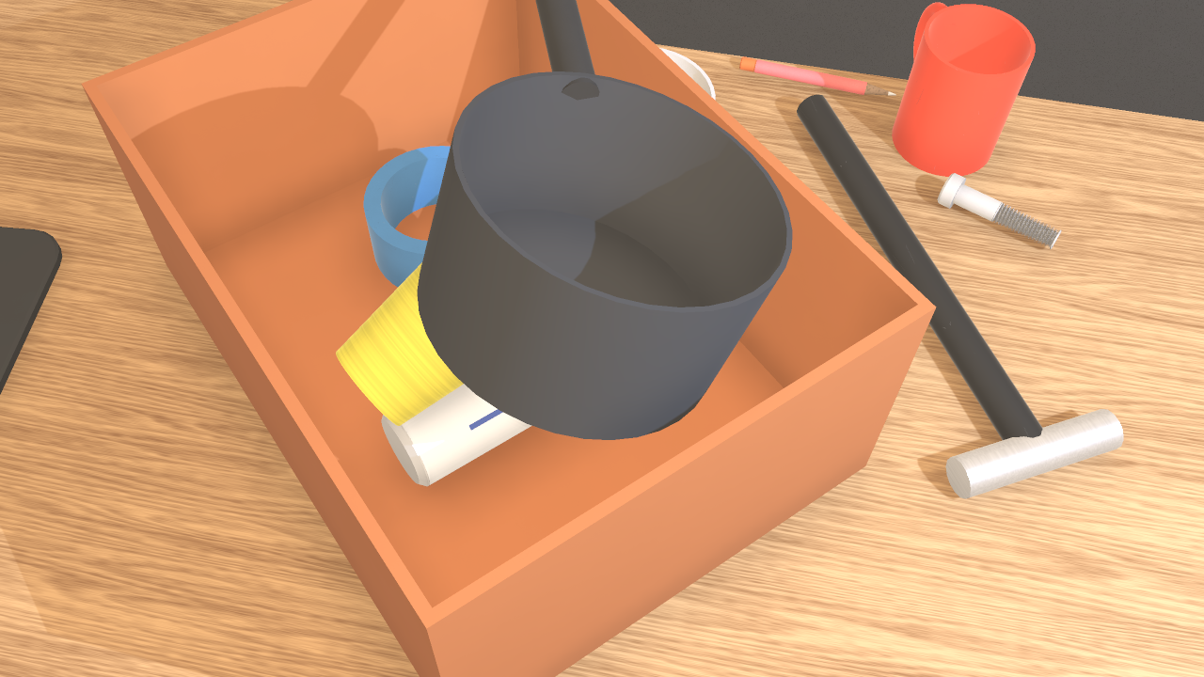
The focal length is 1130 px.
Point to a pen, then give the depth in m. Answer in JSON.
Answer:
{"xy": [811, 77], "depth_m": 0.912}

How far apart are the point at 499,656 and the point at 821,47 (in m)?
0.980

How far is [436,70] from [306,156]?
0.112 metres

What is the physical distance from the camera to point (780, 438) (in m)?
0.578

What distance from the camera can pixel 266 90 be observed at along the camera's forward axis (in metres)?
0.735

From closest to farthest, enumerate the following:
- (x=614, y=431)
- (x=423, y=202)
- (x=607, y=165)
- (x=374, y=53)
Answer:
1. (x=614, y=431)
2. (x=607, y=165)
3. (x=374, y=53)
4. (x=423, y=202)

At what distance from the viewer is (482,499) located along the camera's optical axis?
2.284 feet

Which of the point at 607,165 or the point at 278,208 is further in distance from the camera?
the point at 278,208

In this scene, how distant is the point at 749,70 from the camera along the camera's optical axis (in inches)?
36.30

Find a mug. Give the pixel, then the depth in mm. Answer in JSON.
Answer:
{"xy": [955, 100], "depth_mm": 805}

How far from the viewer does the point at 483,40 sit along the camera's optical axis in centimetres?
82.0

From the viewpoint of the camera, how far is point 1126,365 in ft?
2.519

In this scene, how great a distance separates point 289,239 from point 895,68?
2.695 feet

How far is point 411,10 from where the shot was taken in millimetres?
760

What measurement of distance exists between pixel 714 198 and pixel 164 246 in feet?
1.187

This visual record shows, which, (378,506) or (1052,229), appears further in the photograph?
(1052,229)

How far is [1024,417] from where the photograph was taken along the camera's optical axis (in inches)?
28.05

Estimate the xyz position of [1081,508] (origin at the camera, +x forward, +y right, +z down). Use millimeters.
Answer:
(705, 299, 106)

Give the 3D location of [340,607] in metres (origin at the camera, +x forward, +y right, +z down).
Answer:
(0.658, -0.152, 0.157)
